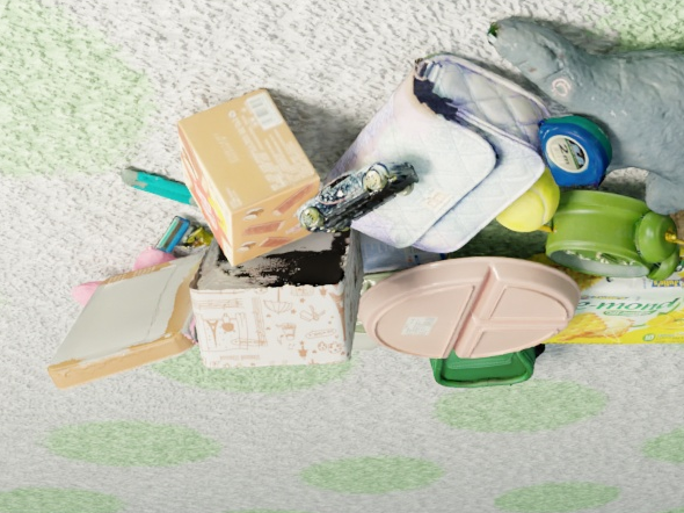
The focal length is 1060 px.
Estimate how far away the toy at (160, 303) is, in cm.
112.8
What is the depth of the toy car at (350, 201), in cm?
83.5
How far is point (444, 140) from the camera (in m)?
0.849
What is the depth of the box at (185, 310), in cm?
94.3
